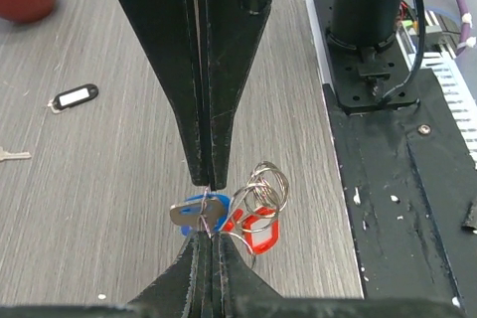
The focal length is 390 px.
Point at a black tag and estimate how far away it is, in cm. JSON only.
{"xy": [75, 99], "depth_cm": 40.4}
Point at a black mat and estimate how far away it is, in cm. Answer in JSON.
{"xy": [397, 201], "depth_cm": 30.1}
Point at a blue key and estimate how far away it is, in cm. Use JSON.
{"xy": [202, 217], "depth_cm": 16.5}
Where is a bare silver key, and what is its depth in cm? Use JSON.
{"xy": [0, 156], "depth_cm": 37.8}
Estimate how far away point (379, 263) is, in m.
0.277
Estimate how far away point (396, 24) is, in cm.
36.8
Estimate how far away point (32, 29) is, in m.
0.492
